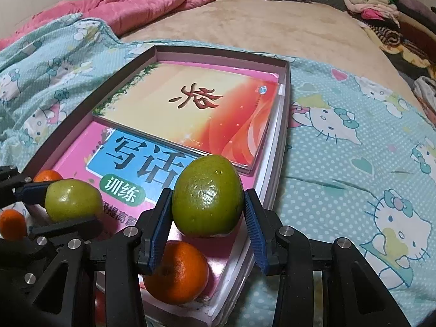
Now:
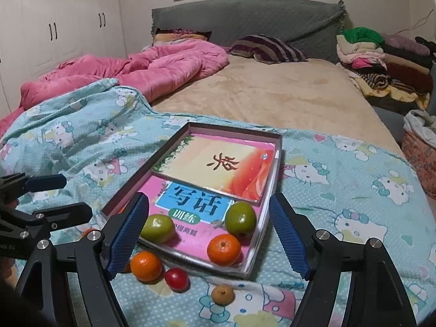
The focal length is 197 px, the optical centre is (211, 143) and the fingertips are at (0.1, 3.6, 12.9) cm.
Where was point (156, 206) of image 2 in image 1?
[87, 170]
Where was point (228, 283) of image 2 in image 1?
out of view
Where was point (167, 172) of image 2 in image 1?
[110, 114]
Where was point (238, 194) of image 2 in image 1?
[215, 151]
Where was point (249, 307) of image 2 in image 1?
out of view
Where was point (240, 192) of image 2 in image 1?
[220, 146]
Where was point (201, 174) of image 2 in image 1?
[159, 115]
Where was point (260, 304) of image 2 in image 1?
out of view
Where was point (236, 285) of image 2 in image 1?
out of view
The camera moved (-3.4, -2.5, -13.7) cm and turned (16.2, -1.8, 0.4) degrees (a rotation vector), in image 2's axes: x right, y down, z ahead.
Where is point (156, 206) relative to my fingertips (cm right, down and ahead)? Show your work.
In image 1: (87, 170)
Lens distortion: too large to triangulate
Estimated depth ≈ 29.9 cm
Right of the camera ≈ -8.8 cm
Down from the camera ≈ 10.1 cm
From the fingertips = (right, down, depth) - fingertips = (-8.8, 10.1, 29.9) - (0.1, 3.6, 12.9) = (-8.9, 6.5, 17.0) cm
Is that point where the fingertips would close? no
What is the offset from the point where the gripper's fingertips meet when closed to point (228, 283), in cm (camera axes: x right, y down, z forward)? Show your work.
In image 1: out of view, so can't triangulate
Estimated depth ≈ 17.6 cm
Right of the camera ≈ 2.0 cm
Down from the camera ≈ 15.4 cm
From the fingertips = (right, down, depth) - fingertips = (2.0, 15.4, 17.6) - (0.1, 3.6, 12.9) = (1.9, 11.8, 4.7) cm
Is that point where the fingertips would close? no
